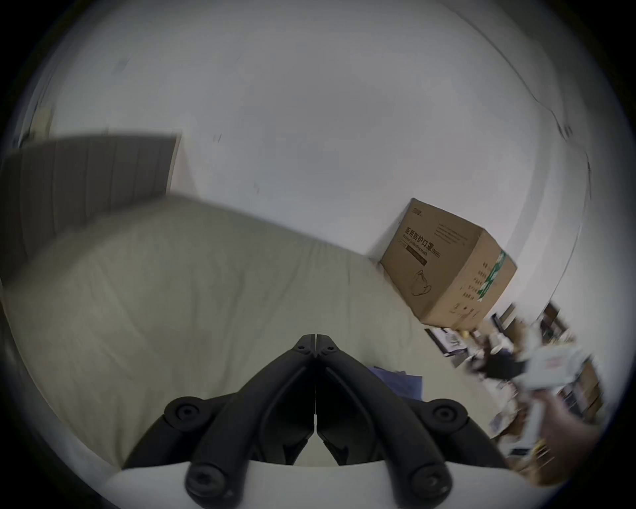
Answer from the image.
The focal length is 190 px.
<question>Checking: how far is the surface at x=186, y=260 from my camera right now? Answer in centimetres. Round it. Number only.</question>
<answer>43</answer>
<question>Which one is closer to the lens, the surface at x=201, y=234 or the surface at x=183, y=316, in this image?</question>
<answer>surface at x=183, y=316</answer>
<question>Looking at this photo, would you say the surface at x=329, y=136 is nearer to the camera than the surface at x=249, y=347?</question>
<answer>nope</answer>
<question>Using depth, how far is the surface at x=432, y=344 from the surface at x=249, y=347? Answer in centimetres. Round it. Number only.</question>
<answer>69</answer>
